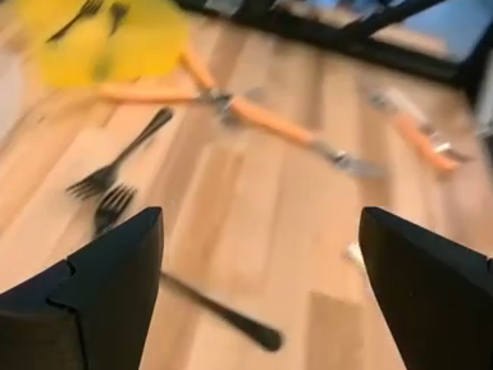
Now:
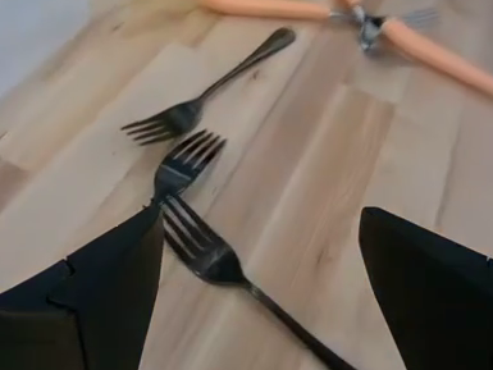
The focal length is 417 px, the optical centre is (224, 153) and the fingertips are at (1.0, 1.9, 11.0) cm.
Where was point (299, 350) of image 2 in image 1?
[198, 308]
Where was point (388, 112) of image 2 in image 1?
[239, 160]
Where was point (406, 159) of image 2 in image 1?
[251, 189]
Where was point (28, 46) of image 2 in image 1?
out of view
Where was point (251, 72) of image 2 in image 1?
[147, 141]
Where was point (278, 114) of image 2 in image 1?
[168, 168]
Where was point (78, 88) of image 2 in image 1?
[24, 165]
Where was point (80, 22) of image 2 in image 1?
[14, 116]
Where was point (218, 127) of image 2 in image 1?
[129, 181]
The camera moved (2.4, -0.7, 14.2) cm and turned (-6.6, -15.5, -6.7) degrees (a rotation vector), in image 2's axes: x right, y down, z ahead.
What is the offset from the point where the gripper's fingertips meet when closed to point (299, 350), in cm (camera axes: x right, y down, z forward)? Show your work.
Same point in image 1: (198, 308)
Lens distortion: small
Without the rotation = (198, 308) rotated by (6.6, 15.5, 6.7) degrees = (296, 260)
Parallax in y = 260 - 350 = -90 px
Pixels from centre = 260 - 153 = 107 px
Depth = (focal length * move down - pixels from centre * move ahead) / parallax = (417 * (-0.7) - 107 * 14.2) / (-90) = (-291.9 - 1519.4) / (-90) = -1811.3 / (-90) = 20.1 cm
Right of the camera = (x - centre x) * depth / focal length = (299 - 224) * 20.1 / 417 = 3.6 cm
Down from the camera = (y - centre y) * depth / focal length = (350 - 153) * 20.1 / 417 = 9.5 cm
From the fingertips = (right, down, depth) - fingertips = (3.6, 9.5, 20.1) - (1.0, 1.9, 11.0) = (2.6, 7.6, 9.1) cm
Between the fingers? no
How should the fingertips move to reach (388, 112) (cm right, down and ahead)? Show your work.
Same point in image 1: (239, 160)
Lens distortion: small
Without the rotation = (239, 160) rotated by (6.6, 15.5, 6.7) degrees = (358, 119)
Parallax in x = 358 - 388 = -30 px
Pixels from centre = 358 - 224 = 134 px
Depth = (focal length * move right - pixels from centre * move ahead) / parallax = (417 * 2.4 - 134 * 14.2) / (-30) = (1000.8 - 1902.8) / (-30) = -902 / (-30) = 30.1 cm
Right of the camera = (x - centre x) * depth / focal length = (388 - 224) * 30.1 / 417 = 11.8 cm
Down from the camera = (y - centre y) * depth / focal length = (112 - 153) * 30.1 / 417 = -3.0 cm
From the fingertips = (right, down, depth) - fingertips = (11.8, -3.0, 30.1) - (1.0, 1.9, 11.0) = (10.8, -4.9, 19.1) cm
Between the fingers? no
